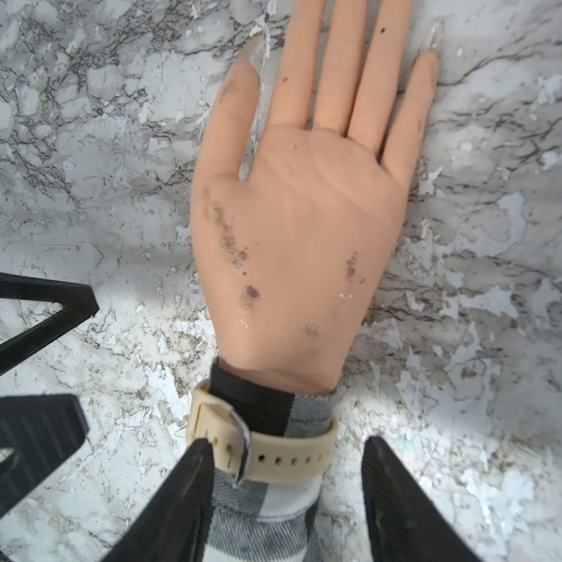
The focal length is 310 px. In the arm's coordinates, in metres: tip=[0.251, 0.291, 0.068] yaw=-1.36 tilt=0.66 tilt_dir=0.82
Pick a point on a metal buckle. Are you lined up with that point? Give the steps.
Metal buckle: at (234, 416)
Spot straight below the gripper: (295, 441)
Offset right in the picture: about -0.019 m
Offset up in the picture: about 0.007 m
Picture right, in the arm's axes = (cos(yaw), sin(yaw)) = (cos(-1.36), sin(-1.36)) = (0.209, -0.978)
Picture up, in the arm's axes = (-sin(yaw), cos(yaw)) = (0.978, 0.209)
Move = offset right * picture right + offset up * picture up = -0.019 * (0.209, -0.978) + 0.007 * (0.978, 0.209) = (0.003, 0.020) m
Target = tip + move = (0.251, 0.291) + (0.003, 0.020) = (0.254, 0.311) m
Length of the move = sqrt(0.003^2 + 0.020^2) = 0.02022 m
Lined up (within 0.02 m)? 0.02022 >= 0.02, so no
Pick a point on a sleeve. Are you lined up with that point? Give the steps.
Sleeve: at (262, 518)
Spot straight below the gripper: (295, 441)
Offset right in the picture: about -0.012 m
Offset up in the picture: about -0.025 m
Picture right, in the arm's axes = (cos(yaw), sin(yaw)) = (cos(-1.36), sin(-1.36)) = (0.209, -0.978)
Picture up, in the arm's axes = (-sin(yaw), cos(yaw)) = (0.978, 0.209)
Move = offset right * picture right + offset up * picture up = -0.012 * (0.209, -0.978) + (-0.025) * (0.978, 0.209) = (-0.027, 0.007) m
Target = tip + move = (0.251, 0.291) + (-0.027, 0.007) = (0.224, 0.298) m
Length of the move = sqrt((-0.027)^2 + 0.007^2) = 0.028 m
Lined up (within 0.02 m)? 0.028 >= 0.02, so no
